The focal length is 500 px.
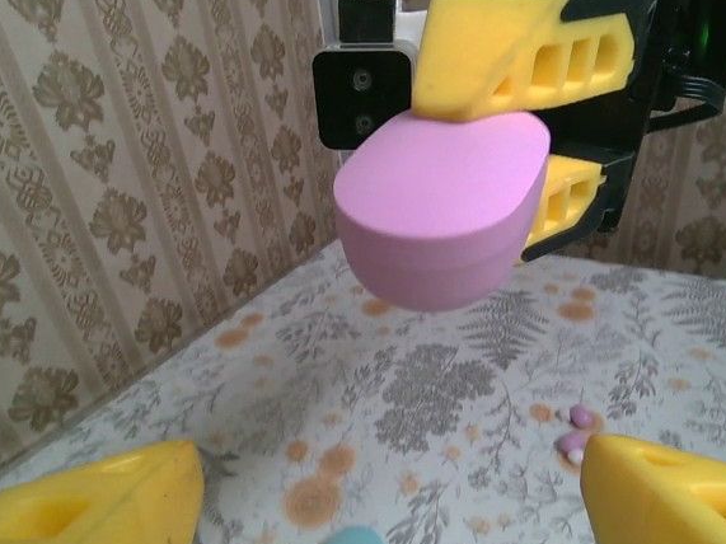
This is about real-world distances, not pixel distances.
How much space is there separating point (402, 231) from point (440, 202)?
0.033ft

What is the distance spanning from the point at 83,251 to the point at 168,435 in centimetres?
21.2

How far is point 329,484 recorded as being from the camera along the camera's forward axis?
15.73 inches

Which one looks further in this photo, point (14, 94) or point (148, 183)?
point (148, 183)

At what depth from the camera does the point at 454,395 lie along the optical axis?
1.551 feet

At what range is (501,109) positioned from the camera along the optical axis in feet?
0.369

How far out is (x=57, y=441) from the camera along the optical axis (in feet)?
1.585

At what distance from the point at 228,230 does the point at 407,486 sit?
43.1 cm

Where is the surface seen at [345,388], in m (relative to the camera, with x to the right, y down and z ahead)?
(-0.018, 0.118, 0.501)

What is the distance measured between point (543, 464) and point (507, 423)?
0.165 feet

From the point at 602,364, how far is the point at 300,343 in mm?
326

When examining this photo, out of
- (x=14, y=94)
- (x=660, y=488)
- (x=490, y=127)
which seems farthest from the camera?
(x=14, y=94)

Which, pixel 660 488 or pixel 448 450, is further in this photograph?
pixel 448 450

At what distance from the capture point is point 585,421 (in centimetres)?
41.2

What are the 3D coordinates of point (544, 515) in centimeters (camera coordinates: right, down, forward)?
(13.3, 17.8, 35.2)

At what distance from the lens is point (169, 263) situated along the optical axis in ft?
2.013

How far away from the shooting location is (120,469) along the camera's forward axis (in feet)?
0.253

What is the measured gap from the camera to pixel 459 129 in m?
0.110

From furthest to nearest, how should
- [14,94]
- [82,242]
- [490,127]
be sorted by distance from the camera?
1. [82,242]
2. [14,94]
3. [490,127]

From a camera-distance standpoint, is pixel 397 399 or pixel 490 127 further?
pixel 397 399

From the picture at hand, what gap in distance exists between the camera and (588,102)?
0.530ft

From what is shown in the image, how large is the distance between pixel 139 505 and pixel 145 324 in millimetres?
576

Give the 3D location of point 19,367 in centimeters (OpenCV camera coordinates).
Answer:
(-33.4, 9.4, 48.8)
